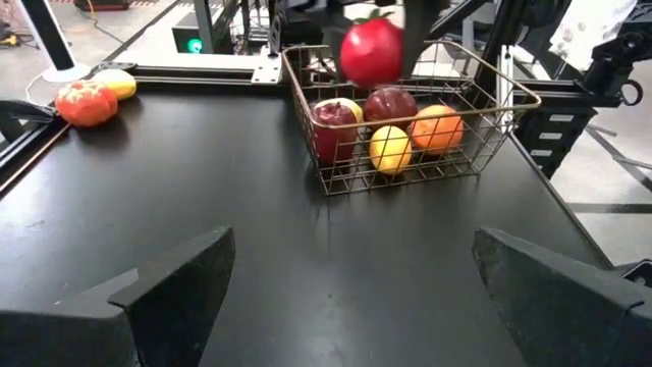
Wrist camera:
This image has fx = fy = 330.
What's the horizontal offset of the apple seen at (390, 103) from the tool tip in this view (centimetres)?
7.9 to the right
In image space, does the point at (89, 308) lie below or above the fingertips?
below
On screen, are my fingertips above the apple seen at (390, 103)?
no
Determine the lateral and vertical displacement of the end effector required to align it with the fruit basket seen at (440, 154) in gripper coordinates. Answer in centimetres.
15.5 to the right / 6.6 down
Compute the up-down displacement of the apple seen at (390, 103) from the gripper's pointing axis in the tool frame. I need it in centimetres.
0.6 up
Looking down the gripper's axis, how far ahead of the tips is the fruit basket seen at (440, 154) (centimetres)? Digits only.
37.9
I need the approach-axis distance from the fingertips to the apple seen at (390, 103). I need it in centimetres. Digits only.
39.5
